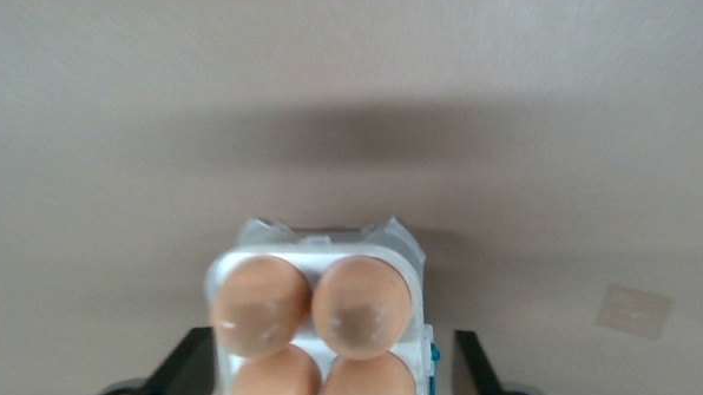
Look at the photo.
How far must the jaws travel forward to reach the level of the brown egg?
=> About 0.8 in
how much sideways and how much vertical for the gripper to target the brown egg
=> 0.4 in right; 0.3 in up
